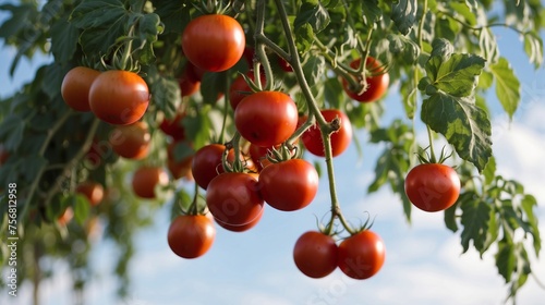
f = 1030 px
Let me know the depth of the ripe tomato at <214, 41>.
1017 millimeters

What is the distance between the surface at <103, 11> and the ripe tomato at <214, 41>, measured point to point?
116 millimeters

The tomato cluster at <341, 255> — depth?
1128 millimeters

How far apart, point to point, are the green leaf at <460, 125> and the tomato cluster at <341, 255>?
210 millimeters

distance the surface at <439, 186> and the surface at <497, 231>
297 millimeters

